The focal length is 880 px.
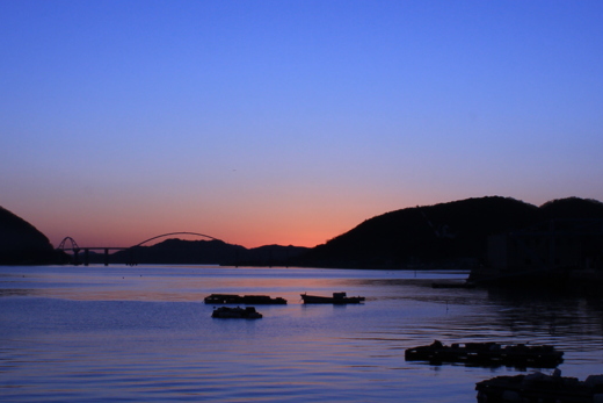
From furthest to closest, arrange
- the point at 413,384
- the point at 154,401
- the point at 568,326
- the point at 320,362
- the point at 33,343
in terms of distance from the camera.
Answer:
the point at 568,326
the point at 33,343
the point at 320,362
the point at 413,384
the point at 154,401

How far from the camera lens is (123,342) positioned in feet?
176

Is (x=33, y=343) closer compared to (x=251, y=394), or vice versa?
(x=251, y=394)

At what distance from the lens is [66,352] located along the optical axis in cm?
4646

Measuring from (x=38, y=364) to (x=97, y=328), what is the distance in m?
26.0

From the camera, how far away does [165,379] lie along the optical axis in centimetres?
3531

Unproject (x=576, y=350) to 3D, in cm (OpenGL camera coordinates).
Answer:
(1545, -835, -5053)

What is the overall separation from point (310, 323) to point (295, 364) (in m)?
34.4

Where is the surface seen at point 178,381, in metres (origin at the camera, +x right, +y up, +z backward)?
(-4.87, -7.08, -34.68)

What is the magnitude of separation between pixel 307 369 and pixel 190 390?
29.5 feet

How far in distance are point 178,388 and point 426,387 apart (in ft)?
30.6

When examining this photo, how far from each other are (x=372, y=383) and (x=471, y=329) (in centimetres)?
3349

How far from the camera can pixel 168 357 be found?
147 feet

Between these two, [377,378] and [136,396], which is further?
[377,378]

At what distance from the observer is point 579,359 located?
45.6 m

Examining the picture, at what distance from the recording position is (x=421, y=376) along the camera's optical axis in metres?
37.1

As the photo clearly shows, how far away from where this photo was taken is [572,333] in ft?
203

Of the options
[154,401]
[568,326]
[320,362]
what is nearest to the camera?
[154,401]

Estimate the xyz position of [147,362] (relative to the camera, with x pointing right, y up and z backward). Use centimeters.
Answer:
(-726, -761, -4151)

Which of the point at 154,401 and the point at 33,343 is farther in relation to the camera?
the point at 33,343

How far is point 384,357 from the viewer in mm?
45663

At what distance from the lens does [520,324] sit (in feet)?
233

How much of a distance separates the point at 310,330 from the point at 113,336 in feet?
53.1
